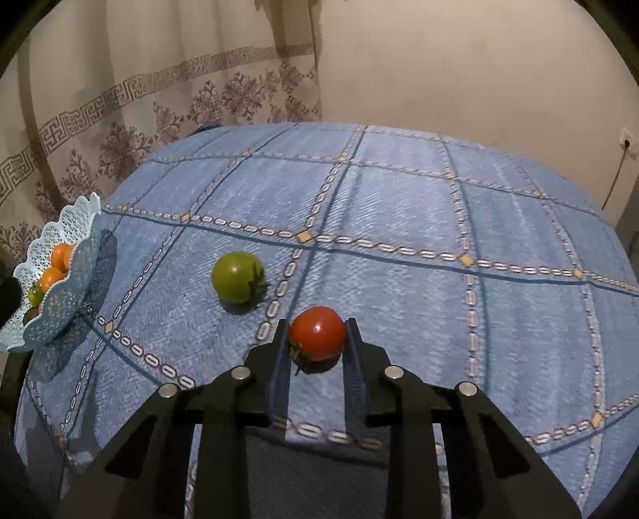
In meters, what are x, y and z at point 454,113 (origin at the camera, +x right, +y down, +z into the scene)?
(0.533, -0.584, 0.713)

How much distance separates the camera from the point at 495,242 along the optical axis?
0.168 meters

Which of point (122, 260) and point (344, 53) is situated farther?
point (344, 53)

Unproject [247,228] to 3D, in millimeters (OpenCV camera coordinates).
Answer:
(-59, -30, 202)

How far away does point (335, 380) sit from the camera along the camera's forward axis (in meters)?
0.121

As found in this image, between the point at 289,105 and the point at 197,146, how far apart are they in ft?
2.278

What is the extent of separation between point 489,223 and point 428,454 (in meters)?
0.209

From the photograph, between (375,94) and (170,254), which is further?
(375,94)

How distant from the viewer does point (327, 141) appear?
0.313 meters

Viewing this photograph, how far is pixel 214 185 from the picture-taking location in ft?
0.811

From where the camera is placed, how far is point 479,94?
0.609m

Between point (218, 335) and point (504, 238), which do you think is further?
point (504, 238)

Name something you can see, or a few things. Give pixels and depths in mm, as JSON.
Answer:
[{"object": "round red tomato", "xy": [317, 333], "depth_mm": 107}, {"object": "blue checked tablecloth", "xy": [399, 199], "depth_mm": 211}]

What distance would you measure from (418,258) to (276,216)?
121mm

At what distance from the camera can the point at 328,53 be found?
0.709 meters

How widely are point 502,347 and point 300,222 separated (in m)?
0.179

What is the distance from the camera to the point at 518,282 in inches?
5.56

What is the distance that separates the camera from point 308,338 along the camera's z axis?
0.351 feet
